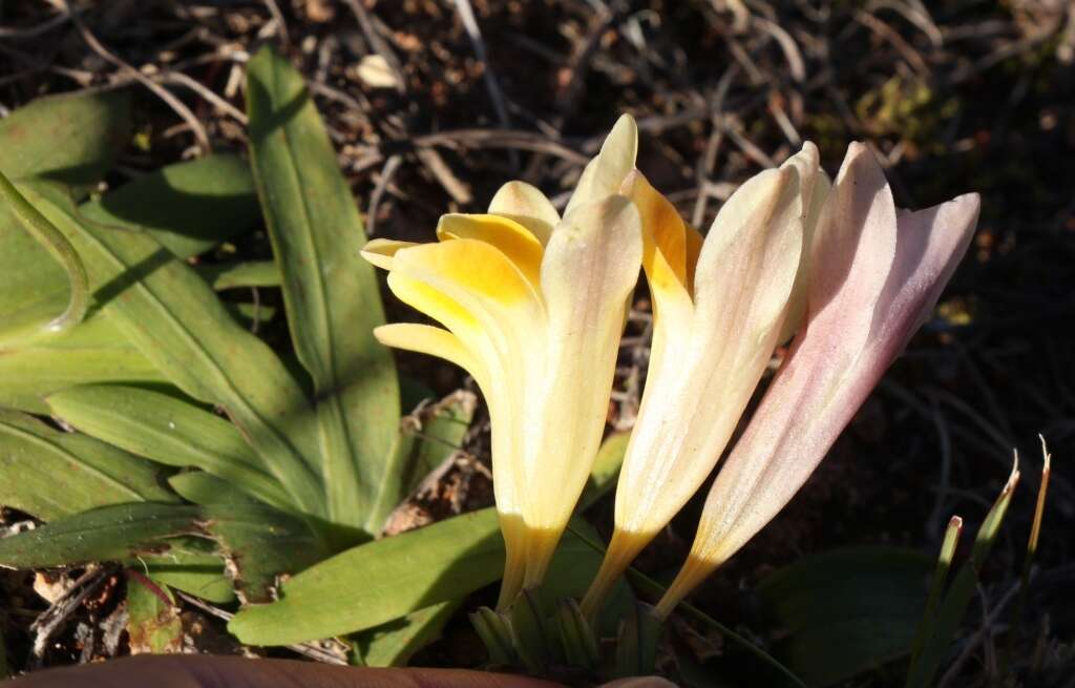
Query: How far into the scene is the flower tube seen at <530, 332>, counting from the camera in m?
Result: 0.149 m
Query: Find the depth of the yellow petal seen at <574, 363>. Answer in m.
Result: 0.147 m
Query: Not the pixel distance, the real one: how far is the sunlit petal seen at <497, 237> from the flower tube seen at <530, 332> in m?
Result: 0.010 m
